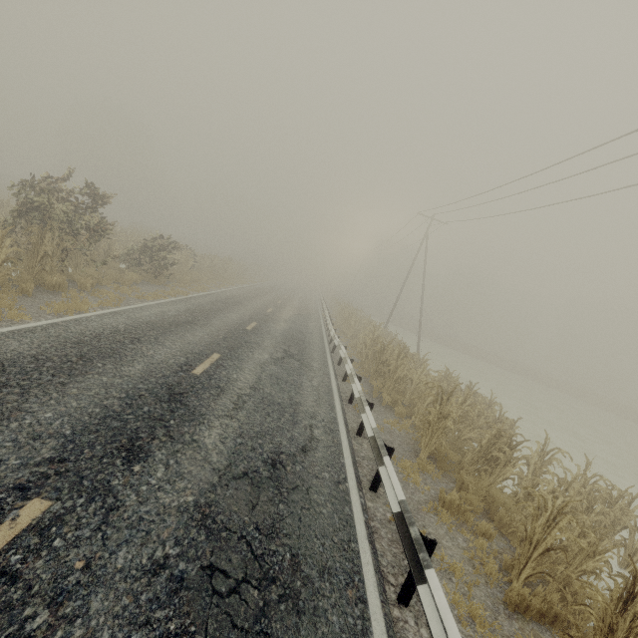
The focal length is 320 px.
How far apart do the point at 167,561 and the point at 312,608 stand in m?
1.50

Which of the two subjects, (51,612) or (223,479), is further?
(223,479)

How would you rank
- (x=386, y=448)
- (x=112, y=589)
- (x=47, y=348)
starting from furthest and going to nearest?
(x=47, y=348), (x=386, y=448), (x=112, y=589)

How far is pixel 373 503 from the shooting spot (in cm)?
545

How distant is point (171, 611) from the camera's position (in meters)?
2.69

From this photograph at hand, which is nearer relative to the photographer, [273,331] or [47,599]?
[47,599]

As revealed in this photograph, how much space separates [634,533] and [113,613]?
9.73m

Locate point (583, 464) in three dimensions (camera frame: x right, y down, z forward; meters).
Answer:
(12.87, 7.05, 15.51)

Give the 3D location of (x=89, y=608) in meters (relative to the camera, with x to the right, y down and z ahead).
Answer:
(-1.80, 2.27, 2.50)

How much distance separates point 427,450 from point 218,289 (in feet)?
58.6

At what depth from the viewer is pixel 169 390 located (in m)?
6.12

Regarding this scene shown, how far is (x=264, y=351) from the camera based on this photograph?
35.8 feet

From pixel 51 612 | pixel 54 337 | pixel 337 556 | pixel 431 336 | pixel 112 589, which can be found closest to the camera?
pixel 51 612

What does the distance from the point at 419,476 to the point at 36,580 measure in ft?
21.3

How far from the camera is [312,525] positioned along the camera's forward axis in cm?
424

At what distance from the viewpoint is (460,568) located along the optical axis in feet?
15.2

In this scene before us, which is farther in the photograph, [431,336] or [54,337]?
[431,336]

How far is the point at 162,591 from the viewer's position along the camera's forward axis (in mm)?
2805

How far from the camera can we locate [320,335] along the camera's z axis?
60.0 feet

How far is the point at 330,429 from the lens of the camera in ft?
23.8
